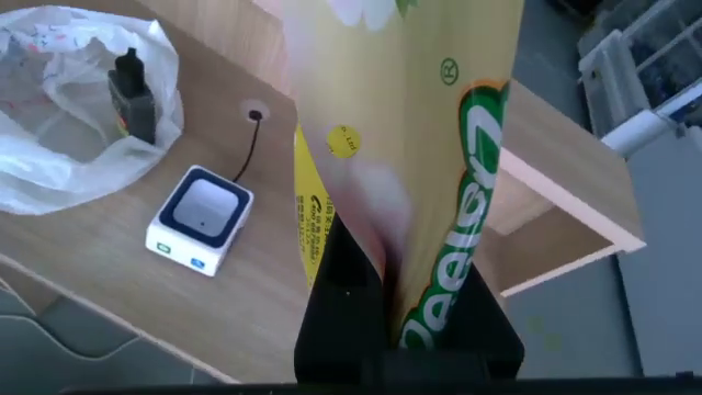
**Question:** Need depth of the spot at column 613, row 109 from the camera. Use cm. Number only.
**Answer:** 276.9

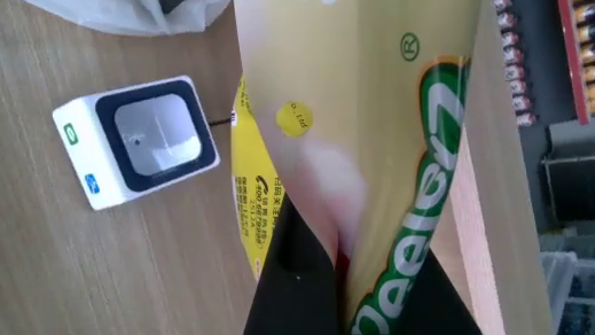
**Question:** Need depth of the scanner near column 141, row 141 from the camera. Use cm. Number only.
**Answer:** 32.5

